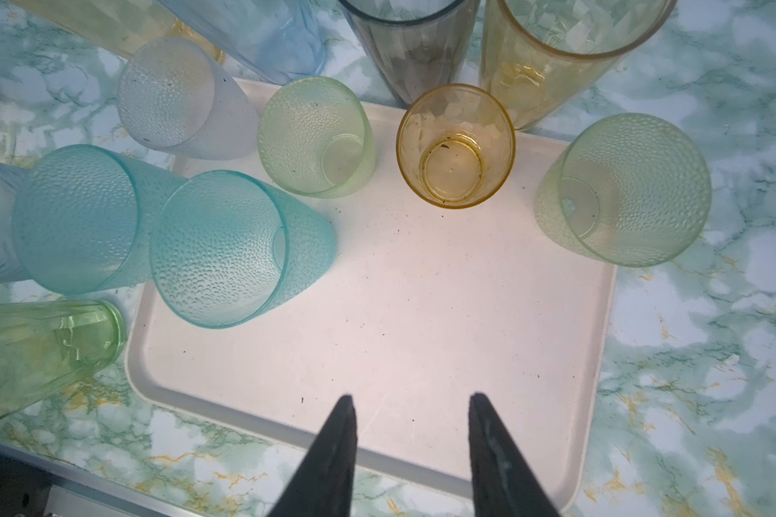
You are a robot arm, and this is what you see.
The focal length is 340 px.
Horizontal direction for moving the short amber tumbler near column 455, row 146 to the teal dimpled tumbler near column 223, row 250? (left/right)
left
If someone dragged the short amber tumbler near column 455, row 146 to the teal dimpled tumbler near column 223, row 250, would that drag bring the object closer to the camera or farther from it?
closer
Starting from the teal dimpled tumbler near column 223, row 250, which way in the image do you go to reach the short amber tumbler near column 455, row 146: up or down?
up
